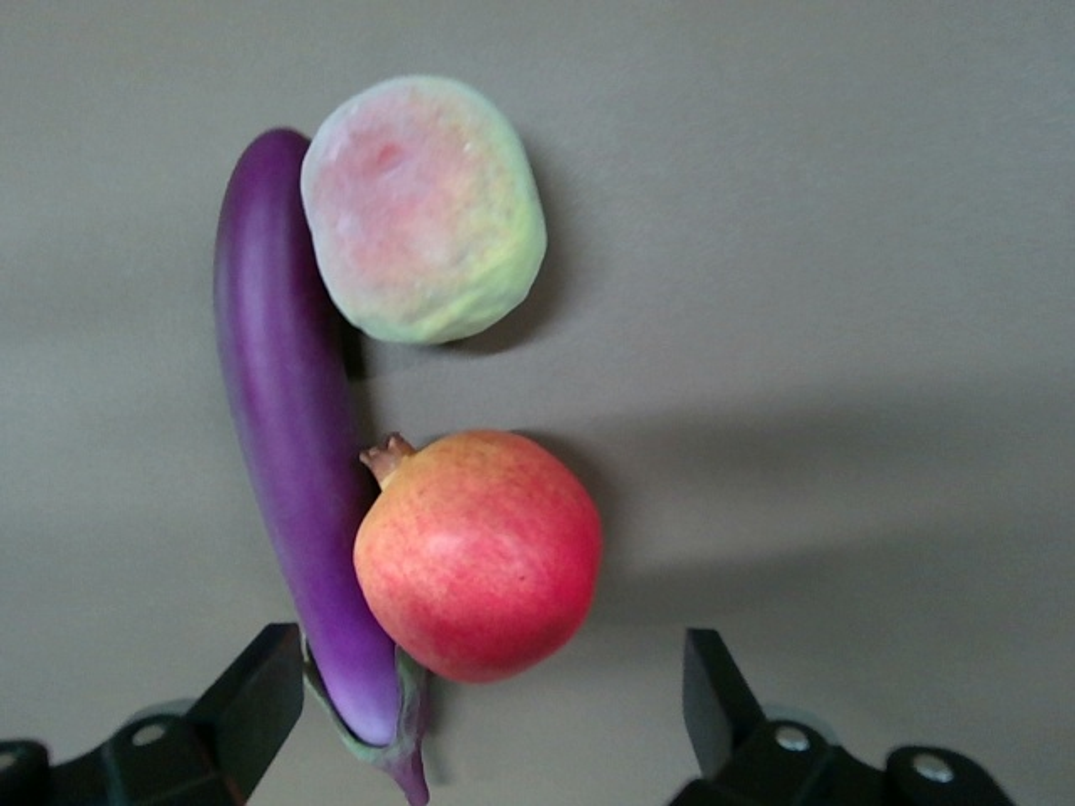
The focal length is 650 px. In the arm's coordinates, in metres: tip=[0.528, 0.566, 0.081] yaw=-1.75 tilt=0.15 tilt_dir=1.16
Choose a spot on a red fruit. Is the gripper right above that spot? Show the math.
Red fruit: pixel (479, 556)
Where the gripper would land: (511, 614)
Gap right in the image ≈ -0.009 m
Gap up in the image ≈ 0.017 m
Image right, in the arm's axes = (cos(yaw), sin(yaw)) = (cos(-1.75), sin(-1.75)) = (-0.178, -0.984)
Image up, in the arm's axes = (-sin(yaw), cos(yaw)) = (0.984, -0.178)
Move = gap right × image right + gap up × image up = -0.009 × (-0.178, -0.984) + 0.017 × (0.984, -0.178) = (0.018, 0.006) m
Goal = tip + move = (0.528, 0.566) + (0.018, 0.006) = (0.546, 0.572) m
Distance to move = √(0.018² + 0.006²) = 0.019 m
Lined up (within 0.02 m)? 0.019 < 0.02, so yes
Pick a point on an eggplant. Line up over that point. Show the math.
Eggplant: pixel (288, 437)
Where the gripper would land: (511, 614)
Gap right in the image ≈ -0.081 m
Gap up in the image ≈ 0.046 m
Image right, in the arm's axes = (cos(yaw), sin(yaw)) = (cos(-1.75), sin(-1.75)) = (-0.178, -0.984)
Image up, in the arm's axes = (-sin(yaw), cos(yaw)) = (0.984, -0.178)
Move = gap right × image right + gap up × image up = -0.081 × (-0.178, -0.984) + 0.046 × (0.984, -0.178) = (0.060, 0.072) m
Goal = tip + move = (0.528, 0.566) + (0.060, 0.072) = (0.588, 0.638) m
Distance to move = √(0.060² + 0.072²) = 0.094 m
Lined up already (within 0.02 m)? 0.094 ≥ 0.02, so no
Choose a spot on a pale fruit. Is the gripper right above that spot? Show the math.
Pale fruit: pixel (424, 210)
Where the gripper would land: (511, 614)
Gap right in the image ≈ -0.021 m
Gap up in the image ≈ 0.111 m
Image right, in the arm's axes = (cos(yaw), sin(yaw)) = (cos(-1.75), sin(-1.75)) = (-0.178, -0.984)
Image up, in the arm's axes = (-sin(yaw), cos(yaw)) = (0.984, -0.178)
Move = gap right × image right + gap up × image up = -0.021 × (-0.178, -0.984) + 0.111 × (0.984, -0.178) = (0.113, 0.001) m
Goal = tip + move = (0.528, 0.566) + (0.113, 0.001) = (0.641, 0.567) m
Distance to move = √(0.113² + 0.001²) = 0.113 m
Lined up (within 0.02 m)? 0.113 ≥ 0.02, so no
